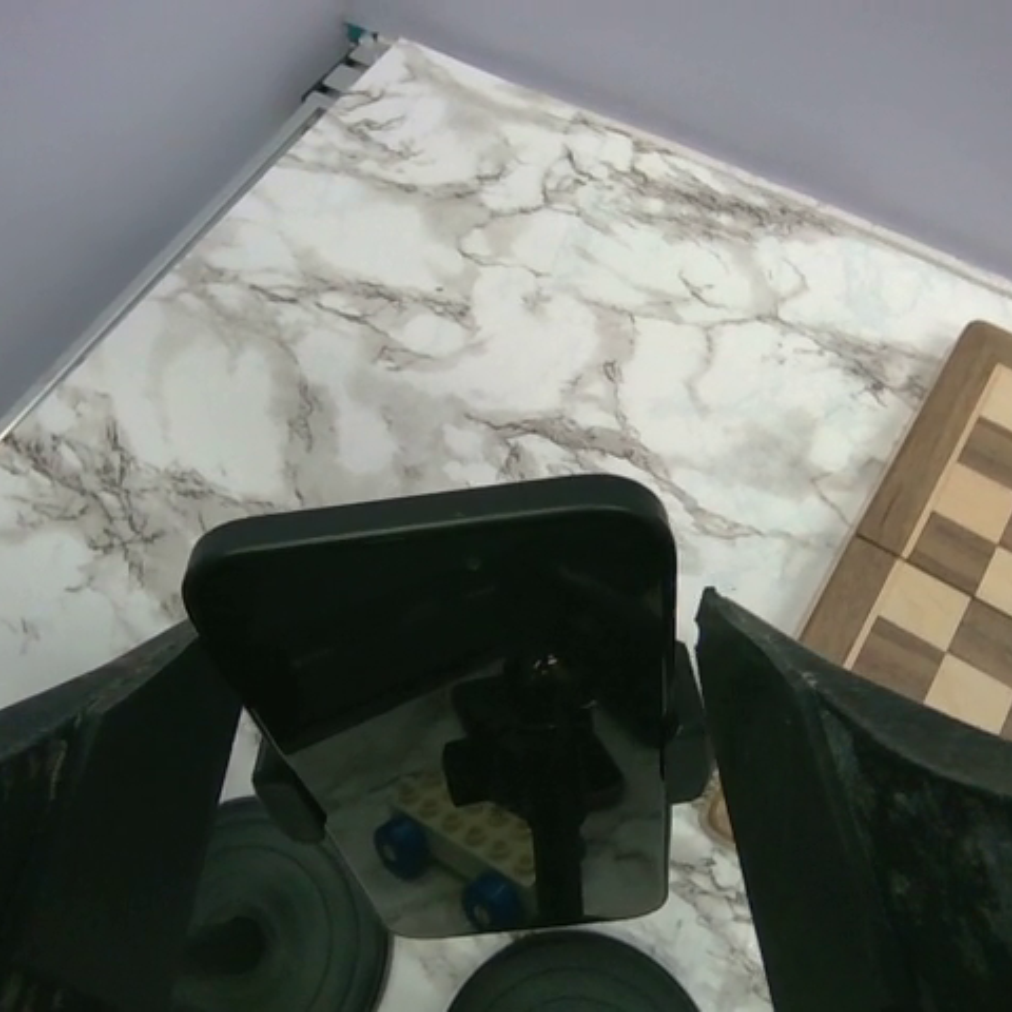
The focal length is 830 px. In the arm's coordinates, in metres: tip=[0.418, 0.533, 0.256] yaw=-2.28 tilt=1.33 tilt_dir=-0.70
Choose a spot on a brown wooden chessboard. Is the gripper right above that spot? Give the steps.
Brown wooden chessboard: pixel (998, 589)
Where the gripper would land: (471, 620)
Offset right in the picture: about 0.214 m
Offset up in the picture: about 0.077 m
Picture right, in the arm's axes = (cos(yaw), sin(yaw)) = (cos(-2.28), sin(-2.28)) = (-0.651, -0.759)
Picture up, in the arm's axes = (-sin(yaw), cos(yaw)) = (0.759, -0.651)
Move = offset right * picture right + offset up * picture up = 0.214 * (-0.651, -0.759) + 0.077 * (0.759, -0.651) = (-0.081, -0.213) m
Goal = tip + move = (0.418, 0.533) + (-0.081, -0.213) = (0.337, 0.320) m
Length of the move = sqrt((-0.081)^2 + (-0.213)^2) = 0.228 m
Lined up (within 0.02 m)? 0.228 >= 0.02, so no
